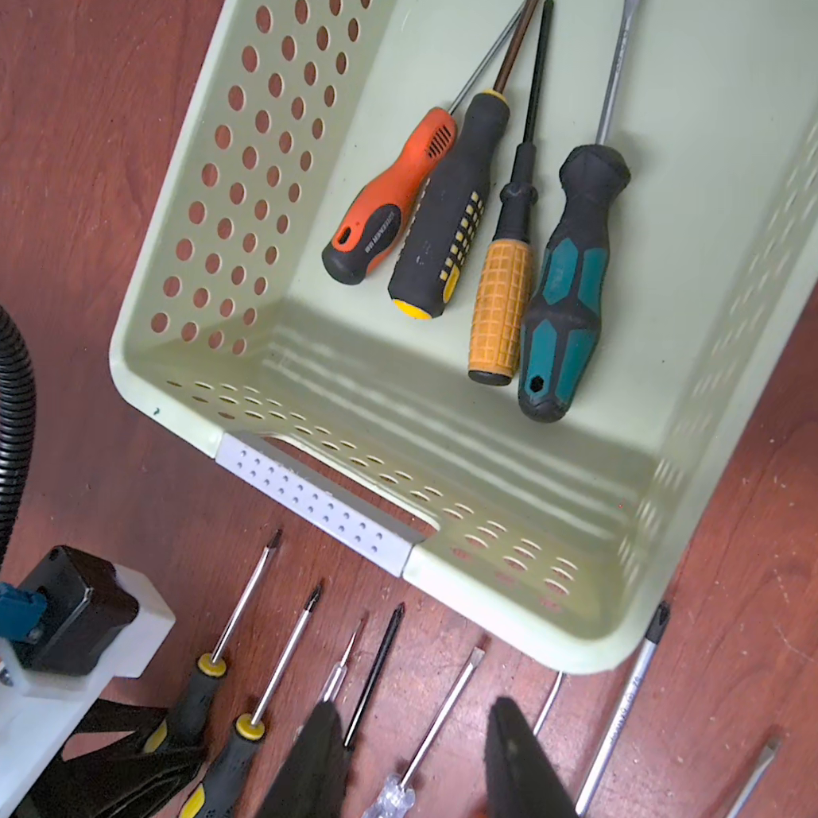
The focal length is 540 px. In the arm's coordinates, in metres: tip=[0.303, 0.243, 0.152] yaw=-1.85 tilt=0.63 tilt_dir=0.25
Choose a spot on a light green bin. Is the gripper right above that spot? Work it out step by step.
Light green bin: at (507, 555)
Spot straight below the gripper: (499, 640)
Error right in the picture ~ -0.005 m
Error up in the picture ~ 0.017 m
Picture right, in the arm's axes = (cos(yaw), sin(yaw)) = (cos(-1.85), sin(-1.85)) = (-0.276, -0.961)
Picture up, in the arm's axes = (-sin(yaw), cos(yaw)) = (0.961, -0.276)
Move = error right * picture right + error up * picture up = -0.005 * (-0.276, -0.961) + 0.017 * (0.961, -0.276) = (0.018, 0.000) m
Goal = tip + move = (0.303, 0.243) + (0.018, 0.000) = (0.321, 0.243) m
Length of the move = sqrt(0.018**2 + 0.000**2) = 0.018 m
Lined up (within 0.02 m)? 0.018 < 0.02, so yes
